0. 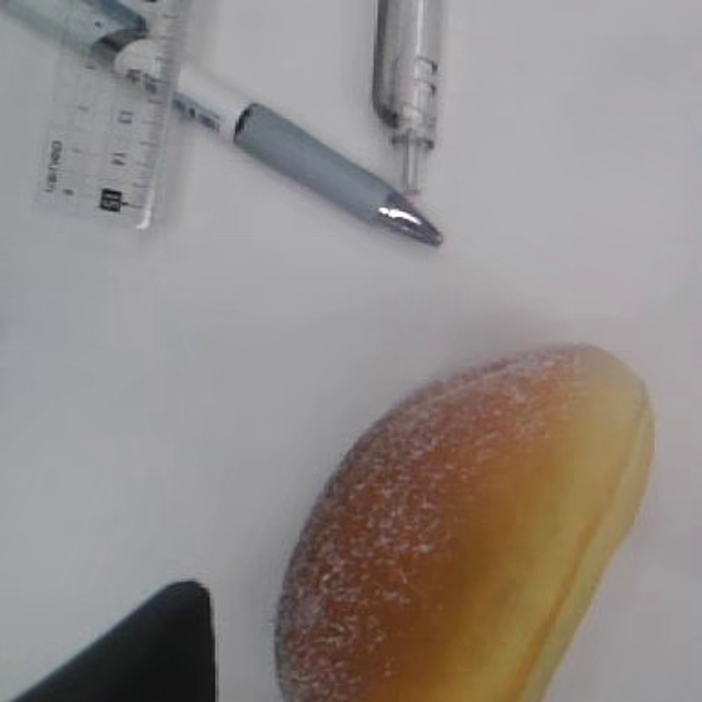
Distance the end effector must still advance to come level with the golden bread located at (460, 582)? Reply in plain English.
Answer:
The fingertips would come level with the golden bread located at (460, 582) after a forward move of 4.4 cm.
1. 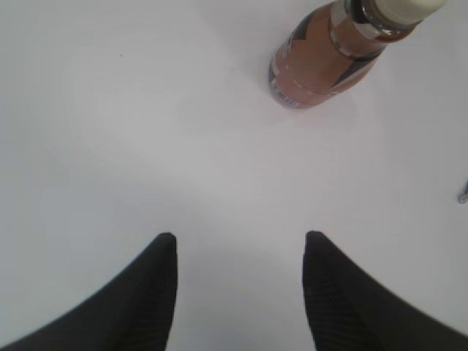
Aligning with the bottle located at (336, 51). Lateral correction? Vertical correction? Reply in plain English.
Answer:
In the plane at right angles to the fingers, the tool must move to align with the bottle located at (336, 51) by 5.6 cm to the right and 5.9 cm up.
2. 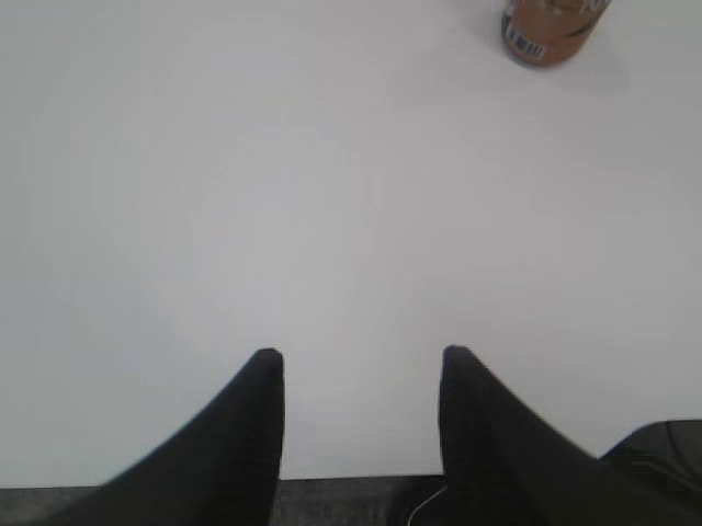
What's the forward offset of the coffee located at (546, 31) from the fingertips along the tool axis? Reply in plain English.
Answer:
The forward distance from the fingertips along the gripper's pointing direction to the coffee located at (546, 31) is 24.9 cm.
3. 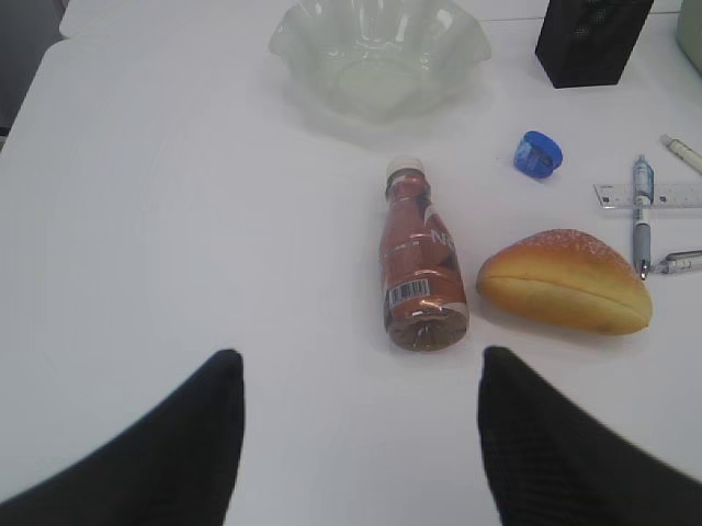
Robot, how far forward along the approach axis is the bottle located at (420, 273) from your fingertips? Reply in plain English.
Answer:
The remaining forward travel before the fingers are even with the bottle located at (420, 273) is 22.6 cm.
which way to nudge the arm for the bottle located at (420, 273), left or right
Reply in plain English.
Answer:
Relative to the end effector, the bottle located at (420, 273) falls on the right.
